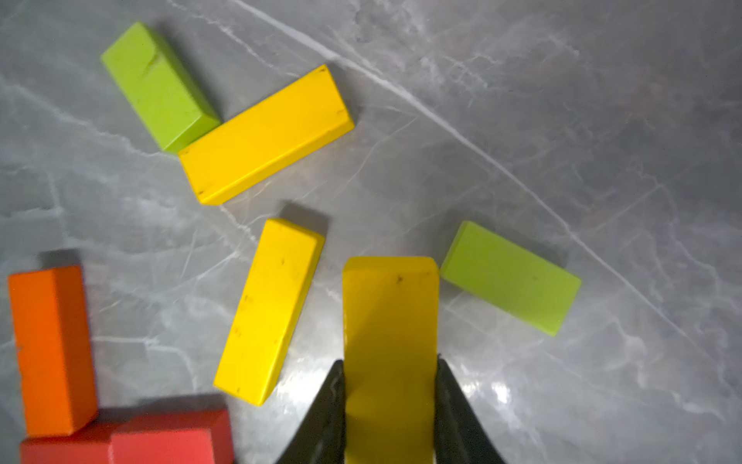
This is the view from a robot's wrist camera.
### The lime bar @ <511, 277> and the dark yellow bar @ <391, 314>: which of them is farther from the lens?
the lime bar

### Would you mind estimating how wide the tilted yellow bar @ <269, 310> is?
around 3.2cm

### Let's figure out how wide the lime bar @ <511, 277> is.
around 3.0cm

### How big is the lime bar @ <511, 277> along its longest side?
around 6.2cm

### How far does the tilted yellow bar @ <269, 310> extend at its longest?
around 9.3cm

